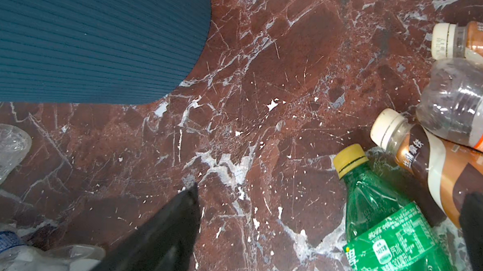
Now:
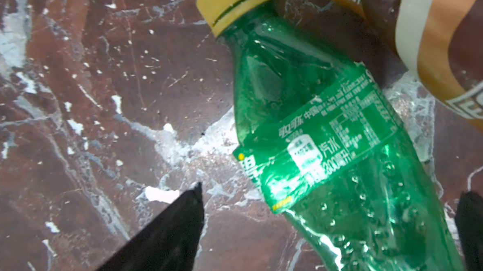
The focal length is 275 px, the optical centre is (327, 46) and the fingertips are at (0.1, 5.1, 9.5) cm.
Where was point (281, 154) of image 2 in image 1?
[369, 250]
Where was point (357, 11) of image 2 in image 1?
[410, 171]
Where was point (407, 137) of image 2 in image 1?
[442, 250]
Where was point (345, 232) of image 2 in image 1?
out of view
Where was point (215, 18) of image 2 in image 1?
[341, 168]
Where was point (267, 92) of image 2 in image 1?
[362, 212]
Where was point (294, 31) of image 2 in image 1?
[378, 179]
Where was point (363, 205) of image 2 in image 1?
out of view
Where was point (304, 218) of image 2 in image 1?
out of view
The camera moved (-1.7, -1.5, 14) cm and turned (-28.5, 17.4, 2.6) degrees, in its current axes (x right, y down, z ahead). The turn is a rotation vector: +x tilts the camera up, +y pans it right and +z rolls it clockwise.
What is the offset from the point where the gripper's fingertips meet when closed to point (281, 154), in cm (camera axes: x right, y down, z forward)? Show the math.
In image 1: (369, 250)
Lens distortion: small, but non-square pixels can throw off triangulation
Depth by eye: about 11.4 cm
Right of the camera: about -1.9 cm
Down from the camera: about 4.2 cm
From the fingertips = (right, down, depth) - fingertips = (-1.9, 4.2, 11.4) - (0.1, 5.1, 9.5) = (-2.0, -0.9, 1.9) cm
Would closing now pinch that exact spot? no
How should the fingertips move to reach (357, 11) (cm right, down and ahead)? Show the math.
In image 1: (410, 171)
Lens distortion: small
Without the rotation = (410, 171) rotated by (28.5, -17.4, -2.6) degrees = (321, 22)
Disparity in x = 321 - 357 = -36 px
Pixels from centre = 321 - 327 = -6 px
Depth = (focal length * move right - pixels from centre * move ahead) / disparity = (275 * (-1.7) - (-6) * 14) / (-36) = (-467.5 - (-84)) / (-36) = -383.5 / (-36) = 10.7 cm
Right of the camera = (x - centre x) * depth / focal length = (357 - 327) * 10.7 / 275 = 1.2 cm
Down from the camera = (y - centre y) * depth / focal length = (11 - 46) * 10.7 / 275 = -1.4 cm
From the fingertips = (right, down, depth) - fingertips = (1.2, -1.4, 10.7) - (0.1, 5.1, 9.5) = (1.1, -6.5, 1.2) cm
Would closing now pinch that exact spot? no
